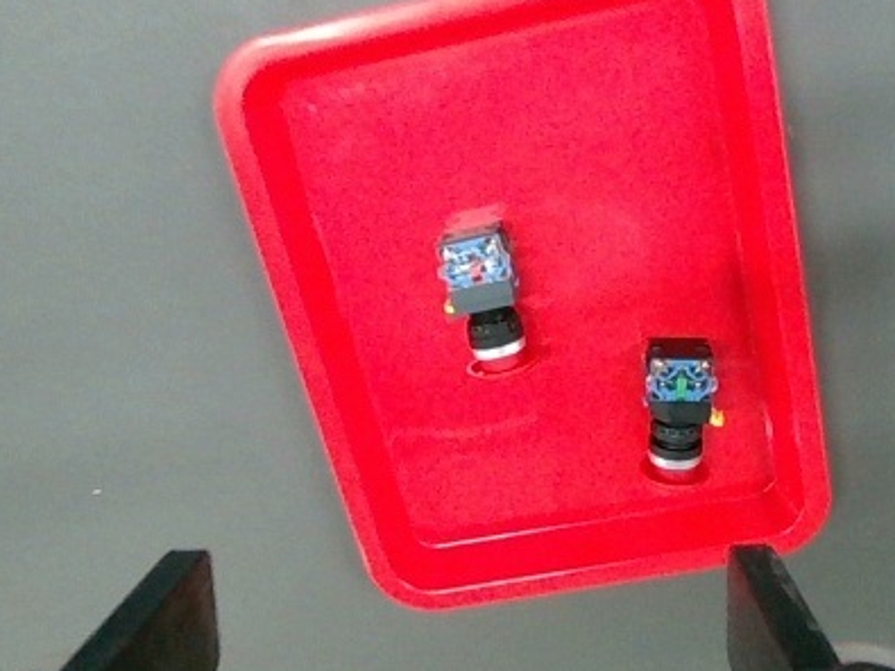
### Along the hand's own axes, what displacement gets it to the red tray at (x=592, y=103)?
You'd move 4.1 centimeters right, 12.2 centimeters up and 28.9 centimeters forward.

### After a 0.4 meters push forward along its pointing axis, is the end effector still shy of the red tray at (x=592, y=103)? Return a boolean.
False

